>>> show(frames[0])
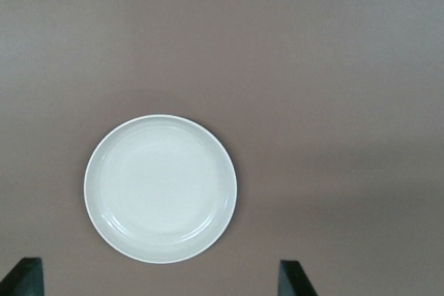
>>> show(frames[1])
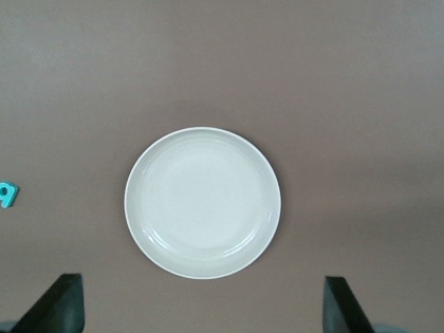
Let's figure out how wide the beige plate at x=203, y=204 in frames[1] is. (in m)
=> Something like 0.200m.
